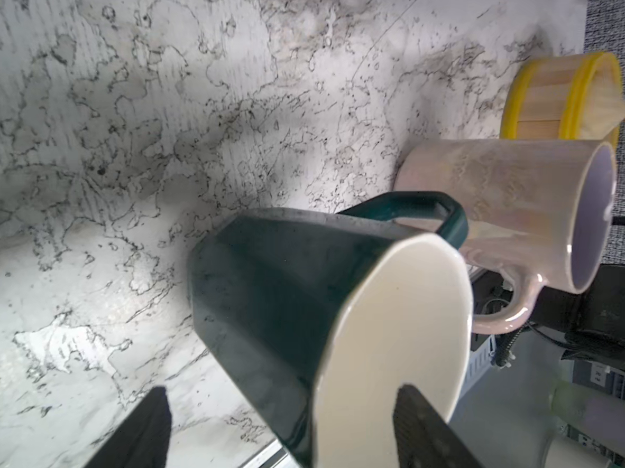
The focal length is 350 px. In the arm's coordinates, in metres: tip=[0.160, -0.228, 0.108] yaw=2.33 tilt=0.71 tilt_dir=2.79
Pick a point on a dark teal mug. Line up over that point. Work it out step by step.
Dark teal mug: at (333, 299)
Going straight down, the gripper lands at: (276, 404)
Error right in the image ≈ 0.017 m
Error up in the image ≈ 0.024 m
Image right, in the arm's axes = (cos(yaw), sin(yaw)) = (cos(2.33), sin(2.33)) = (-0.688, 0.725)
Image up, in the arm's axes = (-sin(yaw), cos(yaw)) = (-0.725, -0.688)
Move = error right × image right + error up × image up = 0.017 × (-0.688, 0.725) + 0.024 × (-0.725, -0.688) = (-0.029, -0.004) m
New position = tip + move = (0.160, -0.228) + (-0.029, -0.004) = (0.131, -0.232) m
Distance to move = √((-0.029)² + (-0.004)²) = 0.029 m
Lined up before moving (within 0.02 m)? 0.029 ≥ 0.02, so no
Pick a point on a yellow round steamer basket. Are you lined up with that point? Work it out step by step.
Yellow round steamer basket: at (555, 84)
Going straight down, the gripper lands at: (276, 404)
Error right in the image ≈ 0.385 m
Error up in the image ≈ 0.112 m
Image right, in the arm's axes = (cos(yaw), sin(yaw)) = (cos(2.33), sin(2.33)) = (-0.688, 0.725)
Image up, in the arm's axes = (-sin(yaw), cos(yaw)) = (-0.725, -0.688)
Move = error right × image right + error up × image up = 0.385 × (-0.688, 0.725) + 0.112 × (-0.725, -0.688) = (-0.346, 0.202) m
New position = tip + move = (0.160, -0.228) + (-0.346, 0.202) = (-0.186, -0.026) m
Distance to move = √((-0.346)² + 0.202²) = 0.401 m
Lined up (within 0.02 m)? 0.401 ≥ 0.02, so no
